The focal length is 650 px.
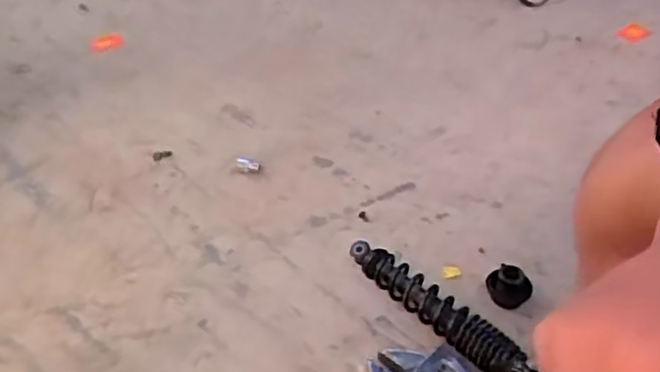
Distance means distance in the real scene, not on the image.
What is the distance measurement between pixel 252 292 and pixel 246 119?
1.425ft

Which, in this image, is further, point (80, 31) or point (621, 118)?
point (80, 31)

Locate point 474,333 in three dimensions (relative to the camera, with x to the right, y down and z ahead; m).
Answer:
(0.163, 0.165, 0.726)

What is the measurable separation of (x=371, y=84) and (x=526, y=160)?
348 mm

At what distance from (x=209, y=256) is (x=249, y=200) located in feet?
0.46

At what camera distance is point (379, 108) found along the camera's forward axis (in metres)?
1.19

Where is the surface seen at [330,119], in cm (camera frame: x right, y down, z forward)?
(0.2, -11.5, 111.8)

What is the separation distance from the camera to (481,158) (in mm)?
1070

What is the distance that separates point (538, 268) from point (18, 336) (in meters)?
0.66

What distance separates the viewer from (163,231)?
3.062 ft

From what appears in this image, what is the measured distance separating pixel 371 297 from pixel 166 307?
0.26 m

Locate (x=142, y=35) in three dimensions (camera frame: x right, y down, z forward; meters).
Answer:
(-0.404, -0.324, 1.396)

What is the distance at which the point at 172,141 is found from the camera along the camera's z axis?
3.645 feet

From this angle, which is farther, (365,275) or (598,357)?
(365,275)

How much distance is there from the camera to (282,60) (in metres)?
1.42

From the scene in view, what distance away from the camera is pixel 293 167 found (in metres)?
1.04

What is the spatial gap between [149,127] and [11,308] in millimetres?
433

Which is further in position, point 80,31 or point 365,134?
point 80,31

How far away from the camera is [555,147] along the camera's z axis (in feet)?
3.61

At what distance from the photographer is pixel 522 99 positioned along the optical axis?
1259 millimetres

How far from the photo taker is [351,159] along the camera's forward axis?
1073 millimetres

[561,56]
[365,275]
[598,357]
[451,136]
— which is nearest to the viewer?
[598,357]

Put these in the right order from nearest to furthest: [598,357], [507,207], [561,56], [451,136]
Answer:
[598,357]
[507,207]
[451,136]
[561,56]
